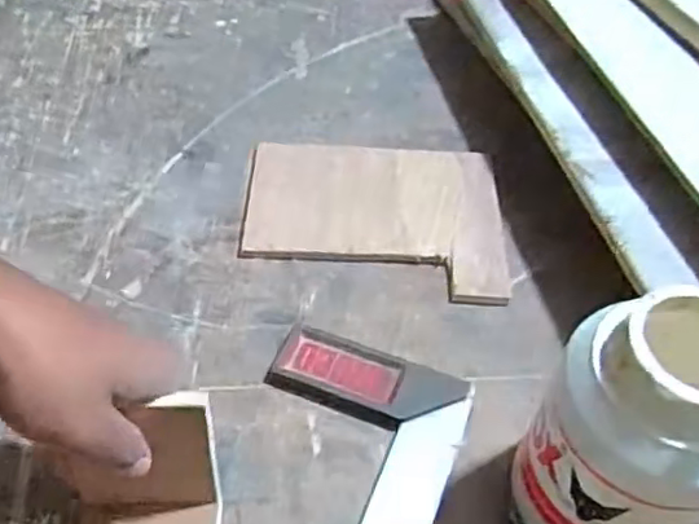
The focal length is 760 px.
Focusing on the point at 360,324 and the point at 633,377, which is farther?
the point at 360,324

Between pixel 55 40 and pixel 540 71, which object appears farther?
pixel 55 40

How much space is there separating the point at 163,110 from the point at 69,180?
10.7 centimetres

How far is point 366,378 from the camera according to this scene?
481 millimetres

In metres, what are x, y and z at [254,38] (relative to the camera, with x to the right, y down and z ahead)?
(-0.092, -0.217, 0.734)

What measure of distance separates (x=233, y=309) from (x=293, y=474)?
127mm

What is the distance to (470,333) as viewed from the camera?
520 millimetres

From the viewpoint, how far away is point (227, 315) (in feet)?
1.69

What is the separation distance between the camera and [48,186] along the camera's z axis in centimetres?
58.9

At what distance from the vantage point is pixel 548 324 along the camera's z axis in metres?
0.52

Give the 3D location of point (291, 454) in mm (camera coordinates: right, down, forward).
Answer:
(-35, 116, 455)

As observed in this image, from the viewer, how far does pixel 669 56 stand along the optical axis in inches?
31.25

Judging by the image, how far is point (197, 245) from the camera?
0.56m

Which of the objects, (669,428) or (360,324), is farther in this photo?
(360,324)

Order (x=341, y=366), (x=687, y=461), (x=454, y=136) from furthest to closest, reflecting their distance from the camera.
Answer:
(x=454, y=136) > (x=341, y=366) > (x=687, y=461)

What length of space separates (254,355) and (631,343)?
0.25 metres

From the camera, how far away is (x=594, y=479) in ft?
1.14

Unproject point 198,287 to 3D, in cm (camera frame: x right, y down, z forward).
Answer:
(-10.6, 1.8, 53.1)

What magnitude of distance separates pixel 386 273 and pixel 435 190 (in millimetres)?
80

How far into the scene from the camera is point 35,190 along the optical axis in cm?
58.6

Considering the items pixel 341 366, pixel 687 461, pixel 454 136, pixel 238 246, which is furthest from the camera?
pixel 454 136

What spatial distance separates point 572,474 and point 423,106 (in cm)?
39.7

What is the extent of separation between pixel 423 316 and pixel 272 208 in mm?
143
